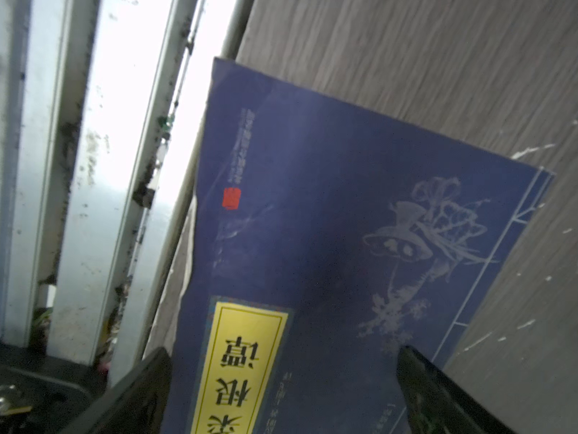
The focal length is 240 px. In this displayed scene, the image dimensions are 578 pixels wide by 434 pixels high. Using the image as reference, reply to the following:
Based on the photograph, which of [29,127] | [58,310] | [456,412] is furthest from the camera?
[58,310]

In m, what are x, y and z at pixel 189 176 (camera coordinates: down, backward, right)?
(-0.015, -0.095, -0.039)

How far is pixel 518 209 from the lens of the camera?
9.8cm

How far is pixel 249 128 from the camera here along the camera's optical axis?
7.8 cm

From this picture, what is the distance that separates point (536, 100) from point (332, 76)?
0.260 ft

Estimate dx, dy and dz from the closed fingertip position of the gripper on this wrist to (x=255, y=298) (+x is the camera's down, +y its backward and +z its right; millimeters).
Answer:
(-21, -3, -11)

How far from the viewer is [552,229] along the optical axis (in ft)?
0.369

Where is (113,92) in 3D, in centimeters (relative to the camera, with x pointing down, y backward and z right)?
(-4.1, -8.4, -6.1)

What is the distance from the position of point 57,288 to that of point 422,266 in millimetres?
157

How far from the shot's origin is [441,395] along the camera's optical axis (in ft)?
0.232

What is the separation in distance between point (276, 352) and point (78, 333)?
0.094 meters

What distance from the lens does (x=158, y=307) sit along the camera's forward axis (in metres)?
0.112

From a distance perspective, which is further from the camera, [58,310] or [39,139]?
[58,310]

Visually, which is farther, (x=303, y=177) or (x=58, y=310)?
(x=58, y=310)

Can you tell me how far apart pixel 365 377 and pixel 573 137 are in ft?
0.420

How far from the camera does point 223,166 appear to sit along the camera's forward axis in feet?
0.264

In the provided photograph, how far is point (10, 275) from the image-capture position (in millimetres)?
101

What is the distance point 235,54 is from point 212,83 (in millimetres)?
20

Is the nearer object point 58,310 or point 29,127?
point 29,127

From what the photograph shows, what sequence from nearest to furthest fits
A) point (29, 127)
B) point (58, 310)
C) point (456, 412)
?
1. point (456, 412)
2. point (29, 127)
3. point (58, 310)

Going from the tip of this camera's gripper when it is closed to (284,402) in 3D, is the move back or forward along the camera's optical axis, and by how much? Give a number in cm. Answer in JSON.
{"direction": "forward", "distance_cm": 2.3}

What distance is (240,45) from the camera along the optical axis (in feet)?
0.276

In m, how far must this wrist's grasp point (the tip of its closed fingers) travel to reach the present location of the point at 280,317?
0.014

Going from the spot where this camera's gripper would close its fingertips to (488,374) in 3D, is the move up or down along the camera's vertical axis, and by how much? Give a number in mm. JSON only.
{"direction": "down", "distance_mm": 32}

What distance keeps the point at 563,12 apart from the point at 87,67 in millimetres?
164

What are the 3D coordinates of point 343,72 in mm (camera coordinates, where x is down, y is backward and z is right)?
(-49, -89, 20)

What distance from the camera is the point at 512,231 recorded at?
101mm
